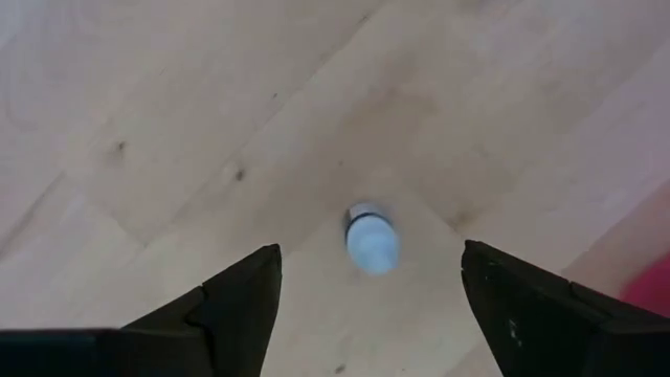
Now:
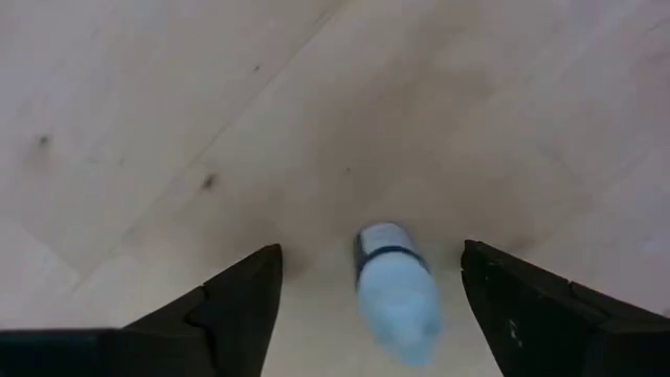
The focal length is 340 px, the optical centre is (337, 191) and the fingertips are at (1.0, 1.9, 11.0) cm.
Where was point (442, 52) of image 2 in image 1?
[404, 84]
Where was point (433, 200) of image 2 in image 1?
[400, 184]
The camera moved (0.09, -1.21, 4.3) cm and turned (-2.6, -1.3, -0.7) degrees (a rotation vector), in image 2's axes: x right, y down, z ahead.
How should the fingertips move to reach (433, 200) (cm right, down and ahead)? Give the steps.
In image 1: (400, 184)
Lens distortion: small
Without the rotation = (400, 184) rotated by (2.6, 1.3, 0.7) degrees = (408, 169)
Disparity in y = 169 - 200 = -31 px
Pixels from centre = 169 - 191 = -22 px
Depth = (focal length * move down - pixels from centre * move ahead) / disparity = (340 * (-1.21) - (-22) * 4.3) / (-31) = (-411.4 - (-94.6)) / (-31) = -316.8 / (-31) = 10.2 cm
Right of the camera = (x - centre x) * depth / focal length = (433 - 337) * 10.2 / 340 = 2.9 cm
Down from the camera = (y - centre y) * depth / focal length = (200 - 191) * 10.2 / 340 = 0.3 cm
Offset = (right, down, depth) - fingertips = (2.9, 0.3, 10.2) - (1.0, 1.9, 11.0) = (1.9, -1.6, -0.8) cm
Between the fingers? maybe
